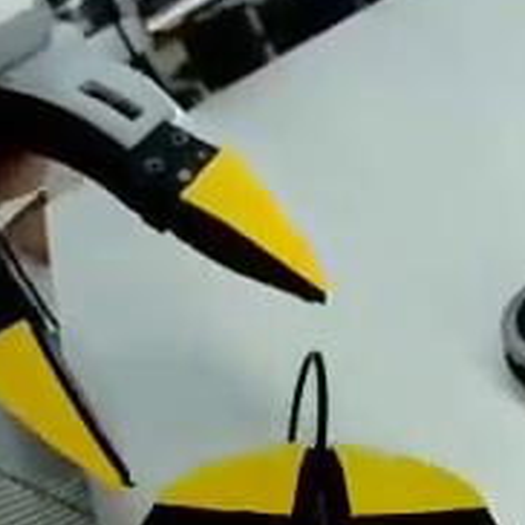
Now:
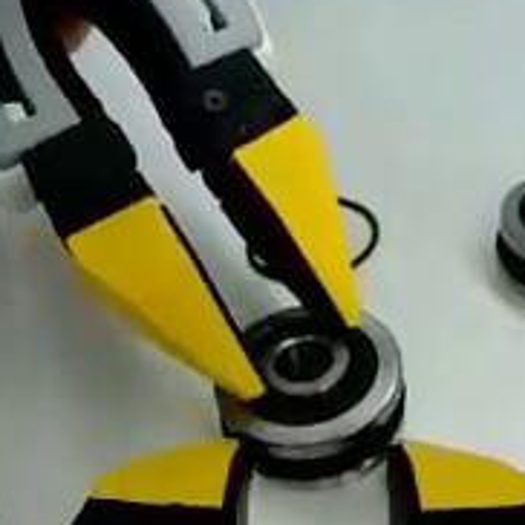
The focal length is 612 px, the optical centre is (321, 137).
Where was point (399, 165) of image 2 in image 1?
[409, 286]
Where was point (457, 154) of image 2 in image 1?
[458, 260]
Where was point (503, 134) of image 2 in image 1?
[497, 226]
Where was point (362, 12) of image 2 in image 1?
[347, 121]
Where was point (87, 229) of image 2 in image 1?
moved
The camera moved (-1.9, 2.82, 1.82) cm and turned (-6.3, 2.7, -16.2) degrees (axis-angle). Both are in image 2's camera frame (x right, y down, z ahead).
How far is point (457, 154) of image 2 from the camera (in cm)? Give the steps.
In image 1: (458, 260)
Lens distortion: too large to triangulate
Depth ≈ 22.3 cm
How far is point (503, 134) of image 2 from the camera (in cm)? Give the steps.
In image 1: (497, 226)
Lens distortion: too large to triangulate
Depth ≈ 23.0 cm
